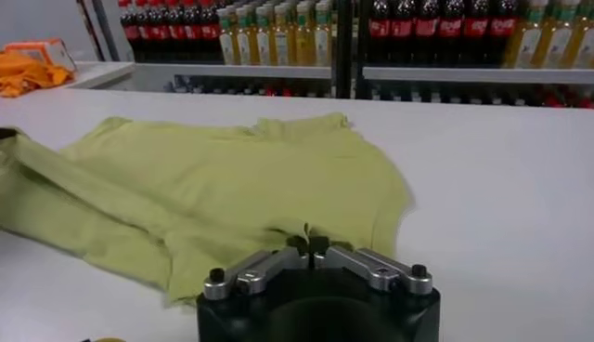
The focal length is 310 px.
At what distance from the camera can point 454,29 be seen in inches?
36.65

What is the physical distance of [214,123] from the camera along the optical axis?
551mm

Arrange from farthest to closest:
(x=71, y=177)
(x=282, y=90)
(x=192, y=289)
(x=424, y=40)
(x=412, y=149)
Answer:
1. (x=282, y=90)
2. (x=424, y=40)
3. (x=412, y=149)
4. (x=71, y=177)
5. (x=192, y=289)

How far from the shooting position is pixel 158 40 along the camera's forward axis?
120.4 centimetres

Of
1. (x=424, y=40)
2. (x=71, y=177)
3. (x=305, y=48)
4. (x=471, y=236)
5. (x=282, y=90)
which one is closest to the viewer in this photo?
(x=471, y=236)

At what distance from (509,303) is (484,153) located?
24.0 cm

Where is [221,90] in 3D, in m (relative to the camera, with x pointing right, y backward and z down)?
(-0.356, -1.387, -0.378)

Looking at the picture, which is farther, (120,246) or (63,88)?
(63,88)

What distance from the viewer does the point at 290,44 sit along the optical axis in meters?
1.086

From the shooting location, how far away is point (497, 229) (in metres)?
0.303

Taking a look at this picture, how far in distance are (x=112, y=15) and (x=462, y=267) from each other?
2243mm

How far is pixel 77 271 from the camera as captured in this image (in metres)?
0.285

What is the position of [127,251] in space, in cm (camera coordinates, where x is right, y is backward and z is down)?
(-16.8, -29.8, 7.5)

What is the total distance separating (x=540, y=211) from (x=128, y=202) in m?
0.443

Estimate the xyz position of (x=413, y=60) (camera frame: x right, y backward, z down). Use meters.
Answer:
(0.375, -1.016, -0.376)

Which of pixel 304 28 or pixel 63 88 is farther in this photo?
pixel 304 28

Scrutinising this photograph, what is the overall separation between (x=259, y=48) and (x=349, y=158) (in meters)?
0.847

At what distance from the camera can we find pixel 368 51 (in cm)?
101.9

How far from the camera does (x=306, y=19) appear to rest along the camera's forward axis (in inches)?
41.04

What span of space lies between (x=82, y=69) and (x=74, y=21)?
1321 millimetres

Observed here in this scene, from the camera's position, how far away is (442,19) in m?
0.933

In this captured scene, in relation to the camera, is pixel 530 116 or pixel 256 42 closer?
pixel 530 116

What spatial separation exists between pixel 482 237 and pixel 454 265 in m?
0.051
